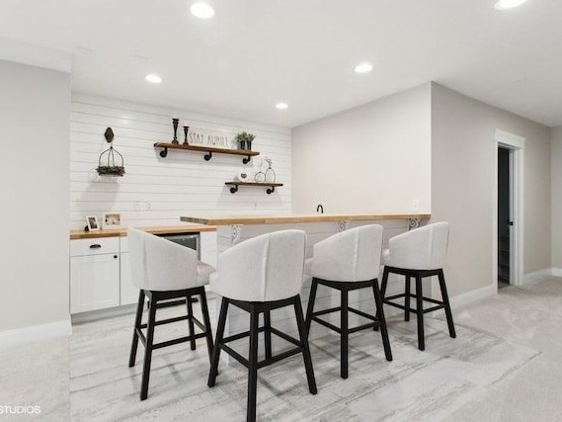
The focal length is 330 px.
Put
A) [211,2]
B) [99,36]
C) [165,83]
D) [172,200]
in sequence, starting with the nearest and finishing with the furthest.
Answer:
[211,2] → [99,36] → [165,83] → [172,200]

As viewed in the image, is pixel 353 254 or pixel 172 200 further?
pixel 172 200

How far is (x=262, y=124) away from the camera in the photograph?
17.0 feet

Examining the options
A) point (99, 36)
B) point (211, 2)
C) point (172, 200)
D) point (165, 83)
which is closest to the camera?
point (211, 2)

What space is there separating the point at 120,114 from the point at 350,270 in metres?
3.35

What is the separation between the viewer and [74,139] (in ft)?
12.1

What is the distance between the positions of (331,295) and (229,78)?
7.77 ft

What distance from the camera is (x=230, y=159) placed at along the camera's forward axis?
487cm

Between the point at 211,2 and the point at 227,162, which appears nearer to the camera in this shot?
the point at 211,2

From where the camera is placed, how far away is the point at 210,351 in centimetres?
226

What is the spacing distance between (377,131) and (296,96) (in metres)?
1.07

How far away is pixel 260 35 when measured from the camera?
2543mm

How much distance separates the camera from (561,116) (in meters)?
4.84

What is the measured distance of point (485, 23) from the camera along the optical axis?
2411 millimetres

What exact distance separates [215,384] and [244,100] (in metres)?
3.16

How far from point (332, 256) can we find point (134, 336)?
1535 mm

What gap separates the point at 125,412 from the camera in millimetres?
1868

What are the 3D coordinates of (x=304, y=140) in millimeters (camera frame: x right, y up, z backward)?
(369, 1104, -5216)

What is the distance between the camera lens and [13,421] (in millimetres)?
1786

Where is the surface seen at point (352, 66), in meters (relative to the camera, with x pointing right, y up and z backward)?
(0.67, 1.36, -3.13)

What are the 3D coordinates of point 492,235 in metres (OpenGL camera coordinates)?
(2.69, -0.32, -4.29)

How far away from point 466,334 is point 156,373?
2.66 metres

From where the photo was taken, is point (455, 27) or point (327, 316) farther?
point (327, 316)
